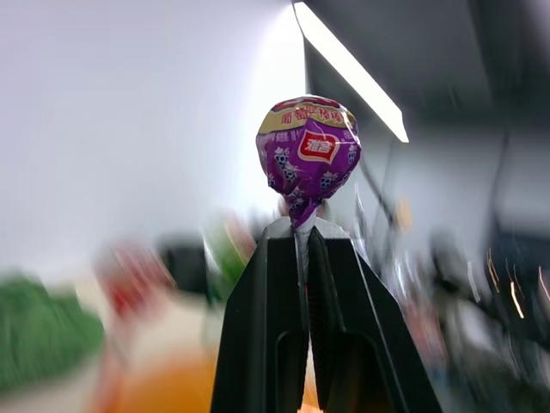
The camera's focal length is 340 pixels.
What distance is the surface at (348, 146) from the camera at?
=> 87 mm or so.
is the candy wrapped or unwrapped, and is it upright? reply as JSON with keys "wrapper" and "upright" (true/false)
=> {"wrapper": "wrapped", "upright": true}
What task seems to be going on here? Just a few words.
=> Gripping a wrapped lollipop
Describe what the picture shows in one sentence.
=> A black gripper holds a lollipop in a purple wrapper up in front of a blurry indoor background with a green cloth-like item on the left and a bright strip light overhead.
